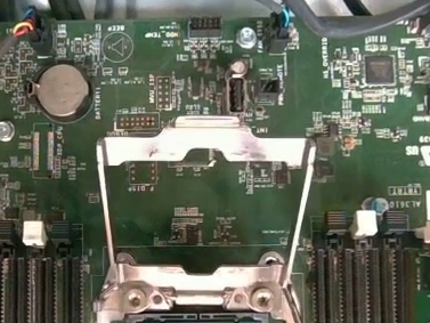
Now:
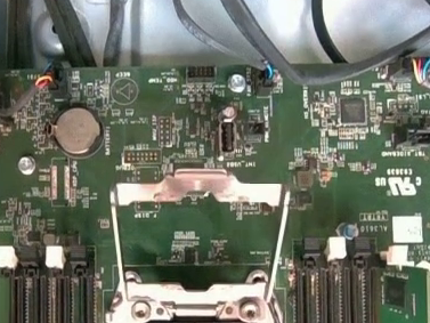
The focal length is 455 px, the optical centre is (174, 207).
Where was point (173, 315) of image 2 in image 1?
[173, 304]
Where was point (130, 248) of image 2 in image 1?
[123, 226]
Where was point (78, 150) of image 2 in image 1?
[63, 112]
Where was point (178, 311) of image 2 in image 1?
[179, 298]
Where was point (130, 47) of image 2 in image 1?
[125, 1]
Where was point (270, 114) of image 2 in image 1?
[285, 73]
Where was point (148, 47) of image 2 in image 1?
[145, 1]
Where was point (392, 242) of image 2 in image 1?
[427, 219]
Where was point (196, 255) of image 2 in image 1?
[200, 234]
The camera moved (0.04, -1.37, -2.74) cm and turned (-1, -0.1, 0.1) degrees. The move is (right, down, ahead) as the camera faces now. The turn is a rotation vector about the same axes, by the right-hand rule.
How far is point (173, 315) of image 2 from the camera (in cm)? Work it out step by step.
Match in image 1: (173, 304)
Lens distortion: small
Corrected for the turn = (173, 304) rotated by (1, 0.1, -0.1) degrees = (174, 296)
Shift in y = 296 - 315 = -19 px
Pixels from centre = 296 - 207 = 89 px
Depth = (focal length * move down - pixels from centre * move ahead) / shift = (455 * (-1.37) - 89 * (-2.74)) / (-19) = (-623.35 - (-243.86)) / (-19) = -379.49 / (-19) = 20.0 cm
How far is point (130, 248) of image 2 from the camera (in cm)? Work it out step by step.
Match in image 1: (123, 226)
Lens distortion: small
Corrected for the turn = (123, 226) rotated by (1, 0.1, -0.1) degrees = (124, 218)
Shift in y = 218 - 248 = -30 px
Pixels from centre = 218 - 207 = 11 px
Depth = (focal length * move down - pixels from centre * move ahead) / shift = (455 * (-1.37) - 11 * (-2.74)) / (-30) = (-623.35 - (-30.14)) / (-30) = -593.21 / (-30) = 19.8 cm
